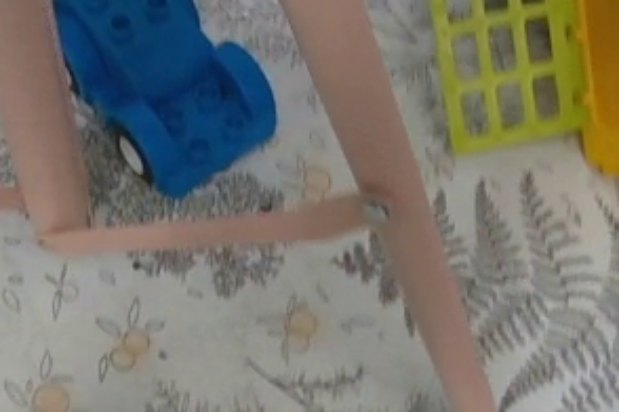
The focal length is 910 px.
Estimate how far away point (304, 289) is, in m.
0.339
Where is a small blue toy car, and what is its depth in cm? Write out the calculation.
Position in the image: (175, 91)
Edge pixels: (95, 113), (203, 32)
Apparent size = sqrt((203 - 95)**2 + (113 - 32)**2) = 135 px
Physical size ~ 4.9 cm
Depth = focal length * physical size / apparent size = 910 * 4.9 / 135 = 33.0 cm
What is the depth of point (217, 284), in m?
0.338
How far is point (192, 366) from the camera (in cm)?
32.7
